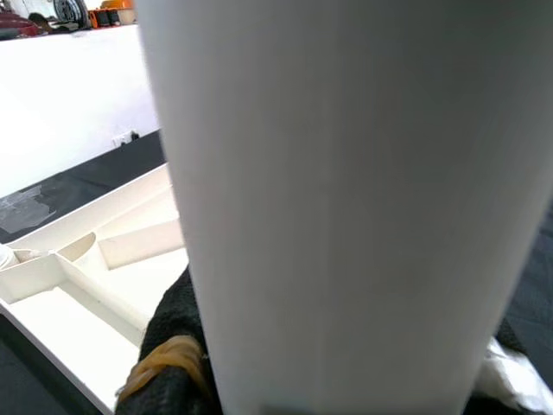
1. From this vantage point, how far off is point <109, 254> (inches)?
12
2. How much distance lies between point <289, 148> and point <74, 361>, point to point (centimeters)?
25
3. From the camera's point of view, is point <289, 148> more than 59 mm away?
No
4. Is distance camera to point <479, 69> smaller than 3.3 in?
Yes
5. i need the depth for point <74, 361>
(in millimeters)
225
